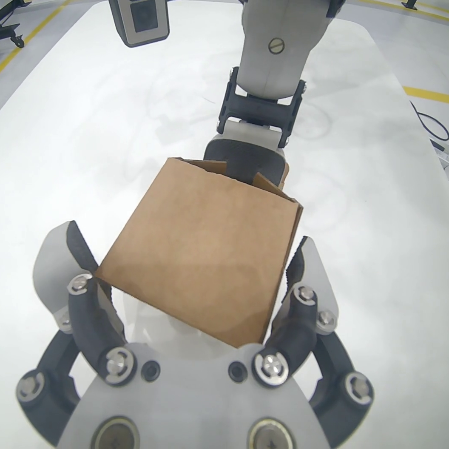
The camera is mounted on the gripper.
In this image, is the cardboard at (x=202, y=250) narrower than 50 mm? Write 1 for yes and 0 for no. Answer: 0
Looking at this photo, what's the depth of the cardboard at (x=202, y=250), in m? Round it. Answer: About 0.10 m.
